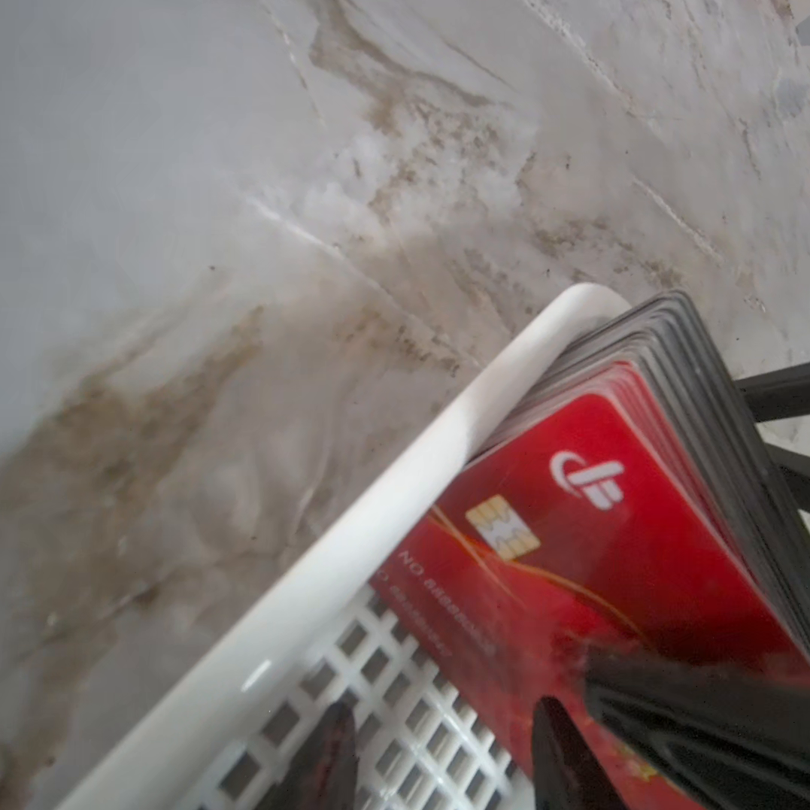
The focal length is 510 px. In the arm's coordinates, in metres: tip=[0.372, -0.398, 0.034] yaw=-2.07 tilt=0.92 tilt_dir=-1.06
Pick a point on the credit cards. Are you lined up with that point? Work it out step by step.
Credit cards: at (589, 566)
Going straight down, the gripper lands at: (409, 714)
Offset right in the image ≈ 0.007 m
Offset up in the image ≈ 0.028 m
Image right, in the arm's axes = (cos(yaw), sin(yaw)) = (cos(-2.07), sin(-2.07)) = (-0.479, -0.878)
Image up, in the arm's axes = (-sin(yaw), cos(yaw)) = (0.878, -0.479)
Move = offset right × image right + offset up × image up = 0.007 × (-0.479, -0.878) + 0.028 × (0.878, -0.479) = (0.021, -0.020) m
Target = tip + move = (0.372, -0.398) + (0.021, -0.020) = (0.393, -0.418) m
Length of the move = √(0.021² + (-0.020)²) = 0.029 m
Lined up (within 0.02 m)? 0.029 ≥ 0.02, so no
